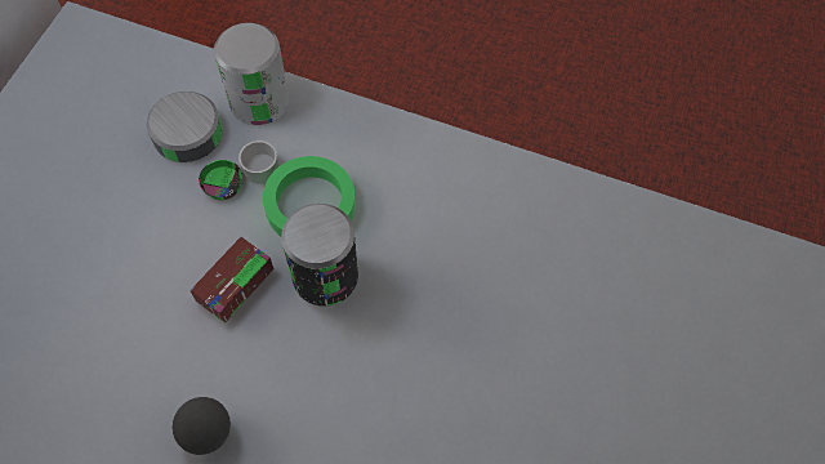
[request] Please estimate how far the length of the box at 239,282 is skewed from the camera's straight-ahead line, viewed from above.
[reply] 34°
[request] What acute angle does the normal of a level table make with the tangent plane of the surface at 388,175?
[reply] 90°
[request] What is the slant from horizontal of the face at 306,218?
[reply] 0°
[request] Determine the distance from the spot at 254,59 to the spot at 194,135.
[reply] 12.0 cm
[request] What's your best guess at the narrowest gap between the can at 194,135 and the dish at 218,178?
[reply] 1.7 cm
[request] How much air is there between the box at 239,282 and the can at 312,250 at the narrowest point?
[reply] 2.2 cm
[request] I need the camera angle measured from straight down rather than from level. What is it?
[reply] 27°
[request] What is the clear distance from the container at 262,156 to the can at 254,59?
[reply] 3.8 cm
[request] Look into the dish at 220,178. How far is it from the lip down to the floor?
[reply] 1.0 cm
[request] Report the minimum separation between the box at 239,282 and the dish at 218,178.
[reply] 6.5 cm
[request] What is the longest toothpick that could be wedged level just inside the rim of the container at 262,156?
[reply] 4.0 cm
